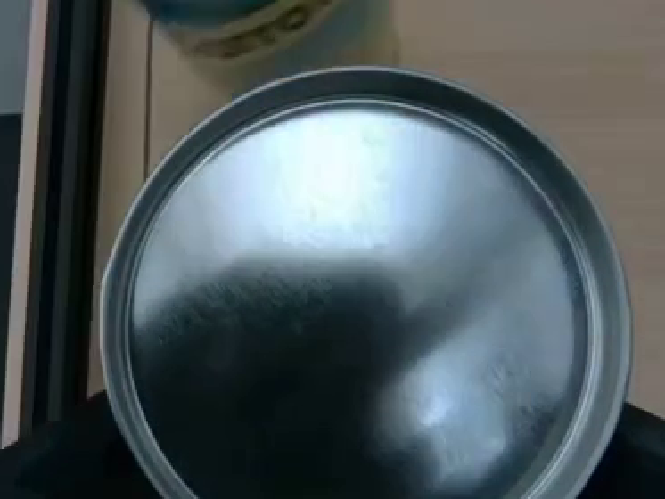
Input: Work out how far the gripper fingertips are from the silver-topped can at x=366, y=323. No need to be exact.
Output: 4 cm
